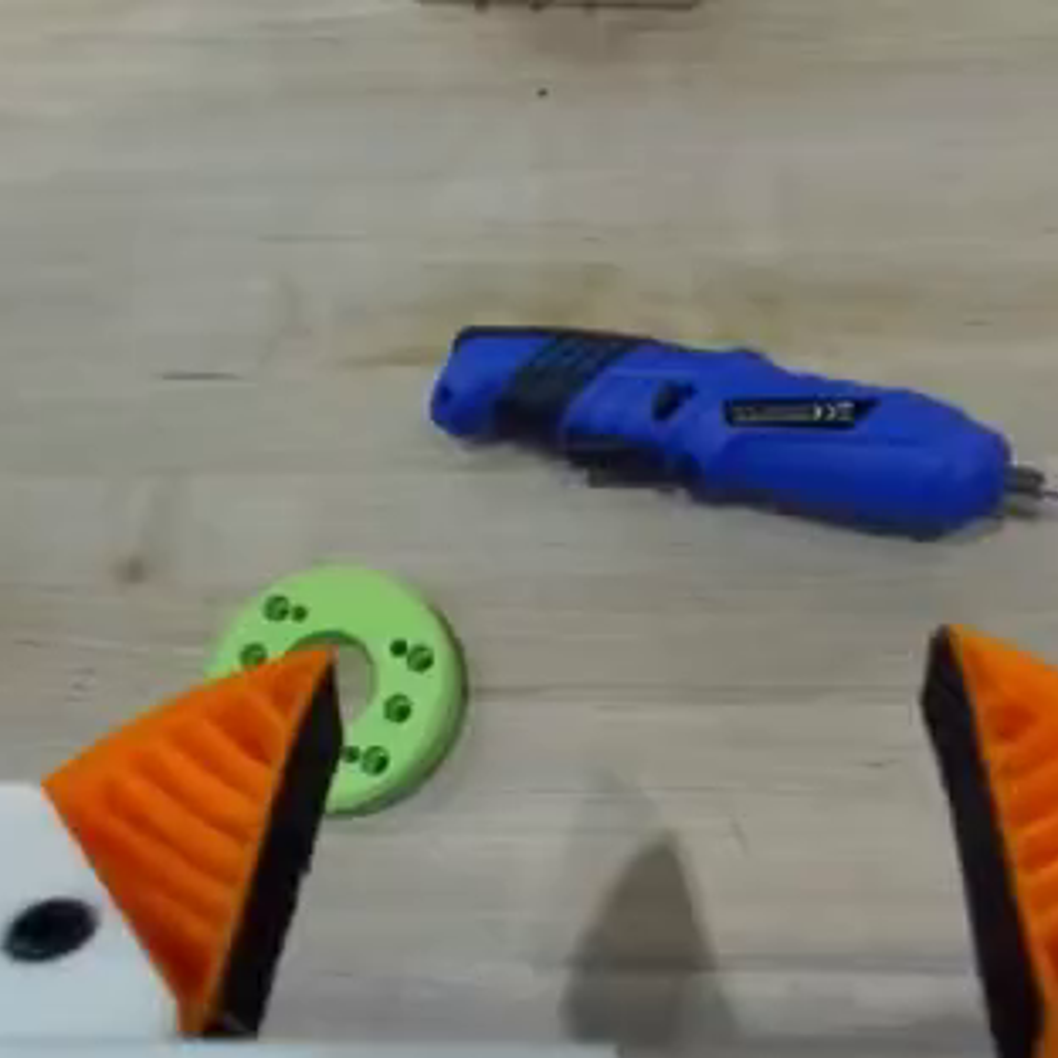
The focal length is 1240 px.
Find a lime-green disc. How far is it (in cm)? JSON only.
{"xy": [330, 605], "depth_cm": 44.2}
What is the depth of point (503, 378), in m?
0.447
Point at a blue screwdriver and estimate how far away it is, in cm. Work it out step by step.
Pixel: (798, 442)
Edges: (449, 360), (1053, 501)
Apparent size = √((1053 - 449)² + (501 - 360)²) = 620 px
Actual size ≈ 22.3 cm
Depth = focal length × actual size / apparent size = 1240 × 22.3 / 620 = 44.6 cm
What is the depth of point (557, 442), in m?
0.449
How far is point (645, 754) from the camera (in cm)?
43.0
